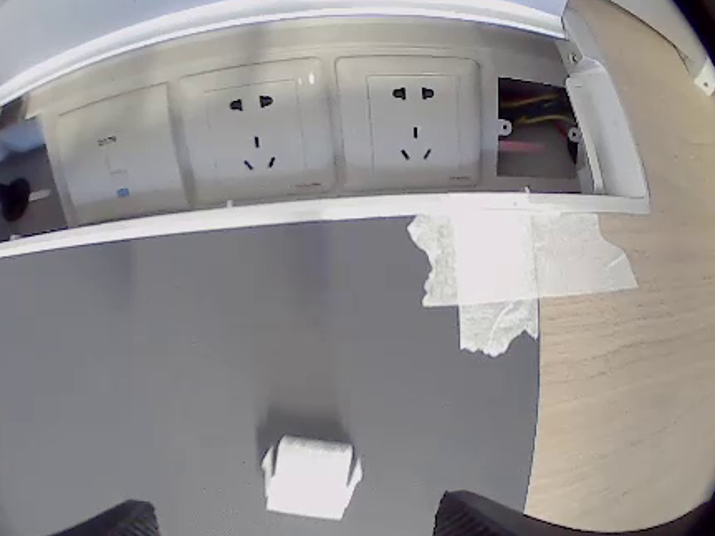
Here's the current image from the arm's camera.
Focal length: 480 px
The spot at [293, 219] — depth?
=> It's about 14.5 centimetres away.
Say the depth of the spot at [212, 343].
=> The depth is 14.1 centimetres.
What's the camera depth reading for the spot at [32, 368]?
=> The camera is 13.7 centimetres from the spot at [32, 368].
